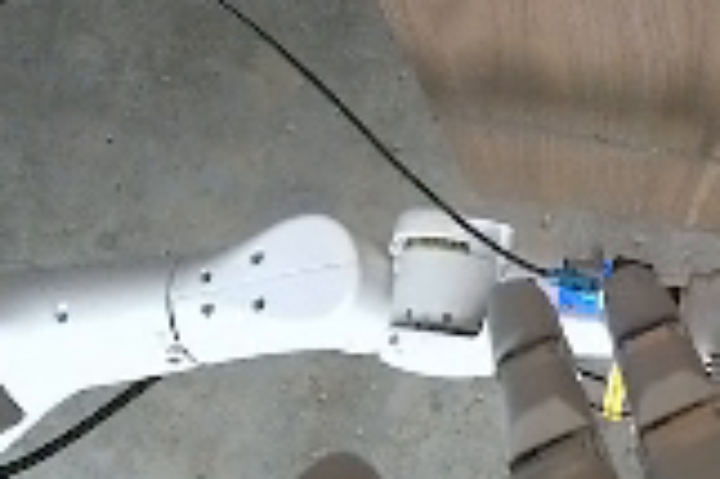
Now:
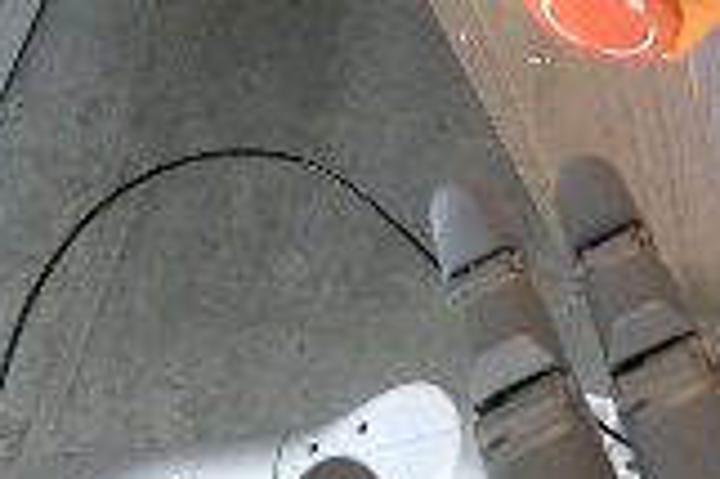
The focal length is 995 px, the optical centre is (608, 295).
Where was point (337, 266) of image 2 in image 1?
[136, 52]
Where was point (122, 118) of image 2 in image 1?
out of view
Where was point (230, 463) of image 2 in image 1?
[117, 292]
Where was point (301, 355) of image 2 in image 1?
[107, 148]
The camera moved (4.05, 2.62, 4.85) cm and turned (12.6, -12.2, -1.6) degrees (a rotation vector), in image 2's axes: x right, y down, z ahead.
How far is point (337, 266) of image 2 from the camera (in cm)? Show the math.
Same point in image 1: (136, 52)
Lens distortion: small, but non-square pixels can throw off triangulation
Depth ≈ 103.5 cm
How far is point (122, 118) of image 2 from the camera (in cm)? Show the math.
Same point in image 1: out of view, so can't triangulate
Depth ≈ 113.2 cm
